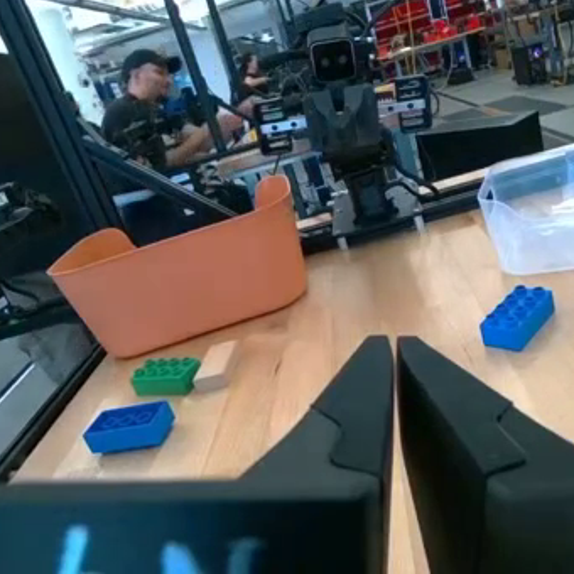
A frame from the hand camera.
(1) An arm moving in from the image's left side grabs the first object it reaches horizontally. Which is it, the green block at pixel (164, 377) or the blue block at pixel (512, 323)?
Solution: The green block
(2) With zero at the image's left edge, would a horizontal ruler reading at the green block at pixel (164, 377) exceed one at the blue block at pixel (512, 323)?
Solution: No
